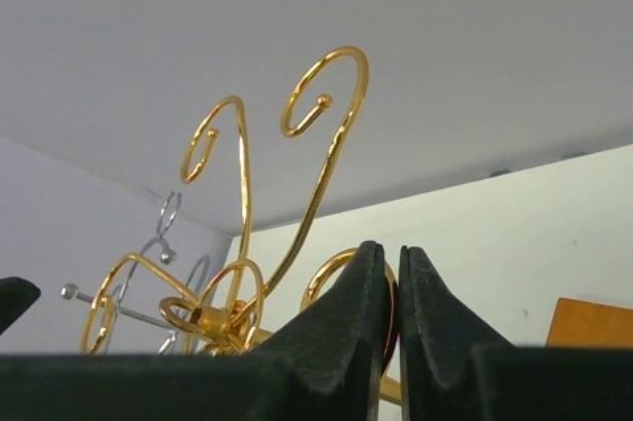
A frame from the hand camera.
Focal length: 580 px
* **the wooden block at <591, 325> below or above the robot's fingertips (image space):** below
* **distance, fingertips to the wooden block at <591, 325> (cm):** 35.1
